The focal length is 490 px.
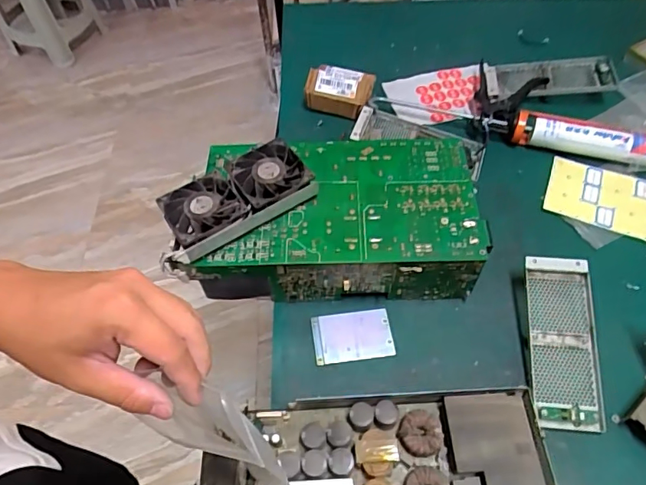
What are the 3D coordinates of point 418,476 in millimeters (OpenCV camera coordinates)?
(109, 268, 555)

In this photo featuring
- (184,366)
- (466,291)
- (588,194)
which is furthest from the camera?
(588,194)

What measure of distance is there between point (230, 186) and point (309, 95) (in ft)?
1.145

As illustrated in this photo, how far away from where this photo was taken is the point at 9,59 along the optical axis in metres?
2.230

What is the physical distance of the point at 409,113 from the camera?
0.906m

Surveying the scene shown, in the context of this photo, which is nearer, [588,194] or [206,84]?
[588,194]

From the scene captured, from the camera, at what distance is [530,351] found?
649 mm

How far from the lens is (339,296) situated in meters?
0.708

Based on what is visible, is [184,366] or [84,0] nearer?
[184,366]

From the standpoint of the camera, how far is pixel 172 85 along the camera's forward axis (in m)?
2.173

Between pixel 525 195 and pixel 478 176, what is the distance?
80 mm

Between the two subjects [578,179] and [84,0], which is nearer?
[578,179]

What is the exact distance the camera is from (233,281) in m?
0.670

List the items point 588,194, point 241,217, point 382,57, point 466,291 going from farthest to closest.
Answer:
1. point 382,57
2. point 588,194
3. point 466,291
4. point 241,217

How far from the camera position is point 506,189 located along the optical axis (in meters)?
0.811

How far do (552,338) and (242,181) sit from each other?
0.462 meters

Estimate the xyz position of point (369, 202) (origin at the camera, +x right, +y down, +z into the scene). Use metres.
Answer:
(0.065, -0.055, 0.674)

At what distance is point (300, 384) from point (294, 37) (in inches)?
32.87

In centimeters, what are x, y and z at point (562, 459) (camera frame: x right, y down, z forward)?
(28.7, 25.9, 58.0)

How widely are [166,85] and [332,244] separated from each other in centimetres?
183.2

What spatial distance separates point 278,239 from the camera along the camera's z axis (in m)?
0.642

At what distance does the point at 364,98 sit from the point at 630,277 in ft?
1.677

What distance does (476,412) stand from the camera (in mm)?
583
